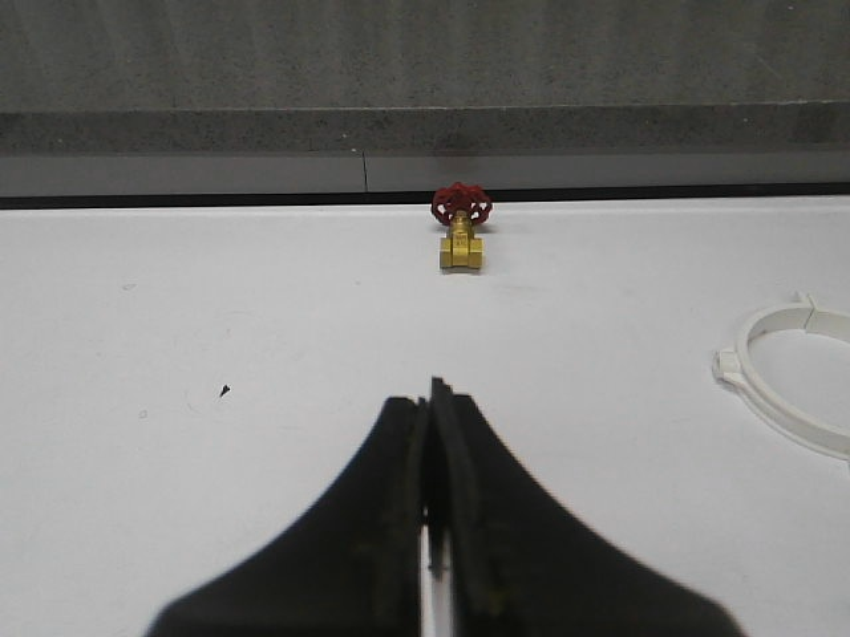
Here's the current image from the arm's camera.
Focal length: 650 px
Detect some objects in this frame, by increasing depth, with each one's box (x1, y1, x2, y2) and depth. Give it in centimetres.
1. white plastic ring: [713, 295, 850, 459]; 43.4 cm
2. brass valve with red handle: [432, 182, 493, 269]; 56.6 cm

